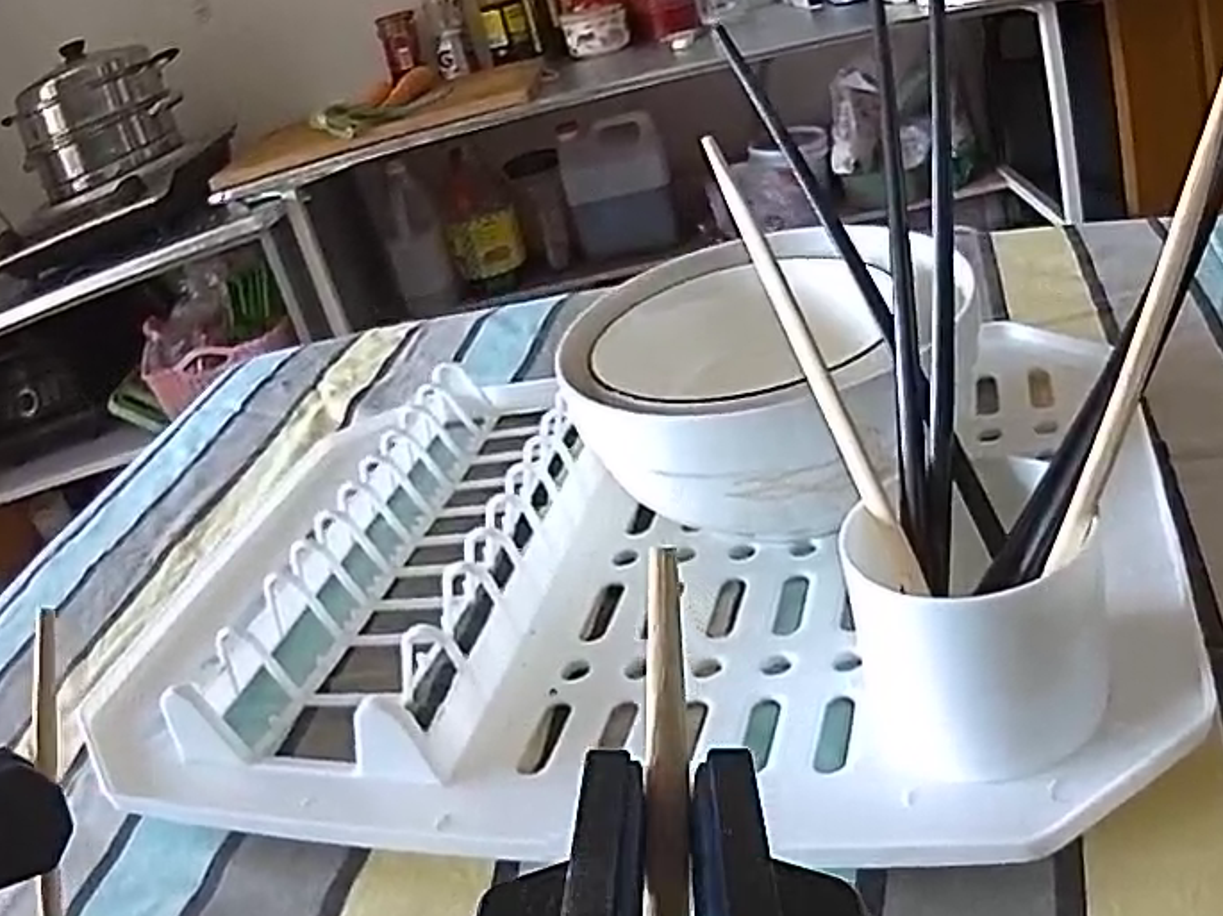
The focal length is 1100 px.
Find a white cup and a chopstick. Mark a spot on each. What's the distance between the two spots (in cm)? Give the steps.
White cup: pixel (975, 684), depth ≈ 25.1 cm
Chopstick: pixel (786, 306), depth ≈ 29.7 cm
Difference across the image ≈ 10.5 cm
Depth difference = 29.7 − 25.1 = 4.6 cm
Total distance = √(difference across the image² + depth difference²) = √(10.5² + 4.6²) = 11.5 cm
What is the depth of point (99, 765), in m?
0.35
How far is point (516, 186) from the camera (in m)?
1.69
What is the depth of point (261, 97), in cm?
171.4
